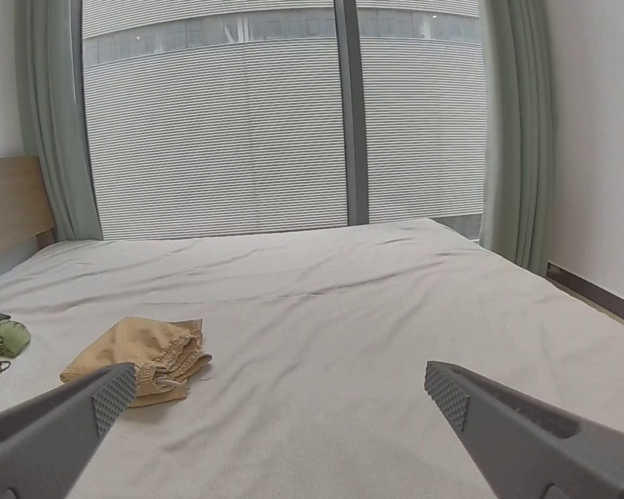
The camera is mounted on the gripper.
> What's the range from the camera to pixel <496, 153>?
143.1 centimetres
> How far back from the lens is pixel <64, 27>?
98.9 centimetres
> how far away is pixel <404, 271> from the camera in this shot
97.1 centimetres
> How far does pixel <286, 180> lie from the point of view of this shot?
156.3 centimetres
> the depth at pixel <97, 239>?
141.1 centimetres
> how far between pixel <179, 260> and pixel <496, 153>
157.8 centimetres
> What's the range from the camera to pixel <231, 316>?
74.6 centimetres
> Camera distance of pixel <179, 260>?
113.9 centimetres
